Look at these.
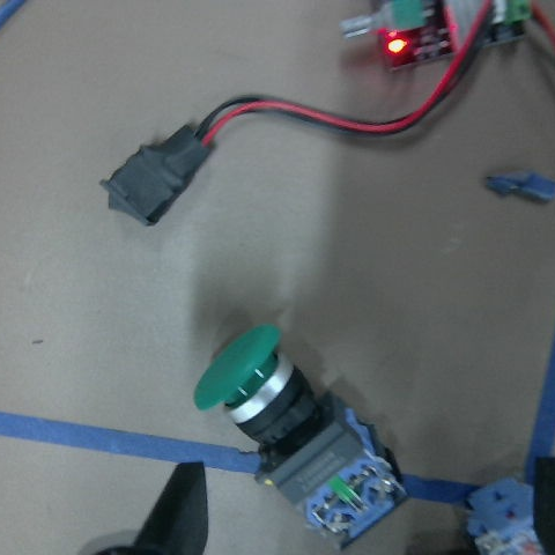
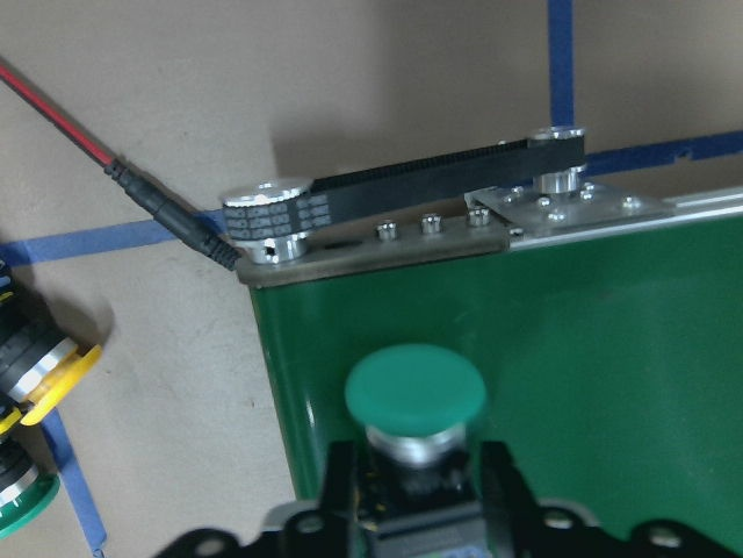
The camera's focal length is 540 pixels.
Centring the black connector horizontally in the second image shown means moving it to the right.
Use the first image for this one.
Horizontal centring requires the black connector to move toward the right.
